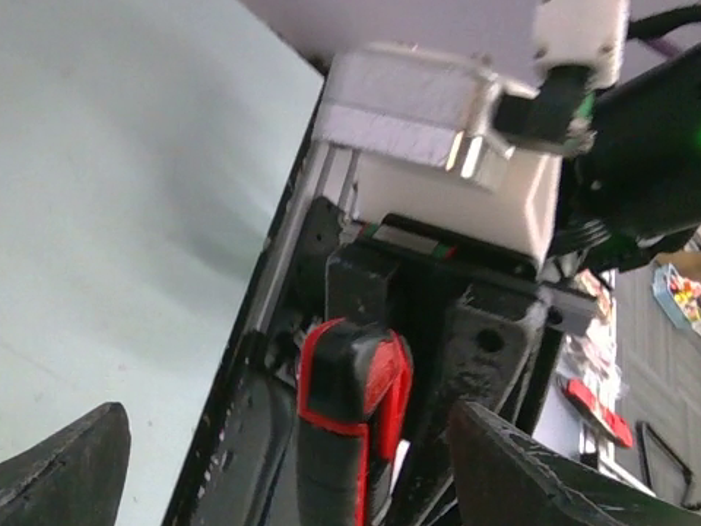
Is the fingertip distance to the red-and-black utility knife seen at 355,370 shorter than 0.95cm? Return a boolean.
false
